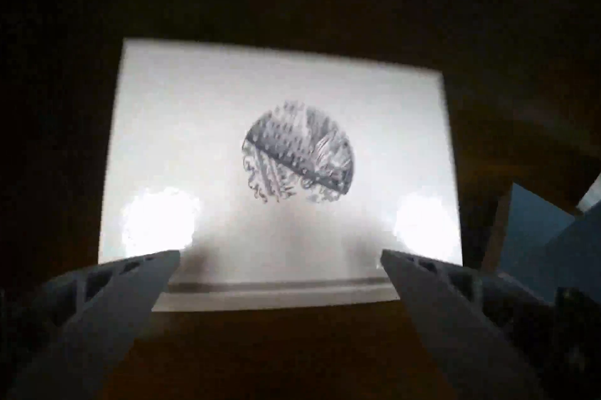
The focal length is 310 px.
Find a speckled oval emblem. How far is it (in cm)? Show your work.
Location: (295, 149)
Endpoints: (242, 152), (351, 151)
Apparent size = √((351 - 242)² + (152 - 151)²) = 109 px
Real size ≈ 7.4 cm
Distance from the camera = focal length · real size / apparent size = 310 · 7.4 / 109 = 21.0 cm
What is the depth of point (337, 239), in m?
0.189
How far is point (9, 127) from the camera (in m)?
0.206
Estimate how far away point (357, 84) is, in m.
0.239
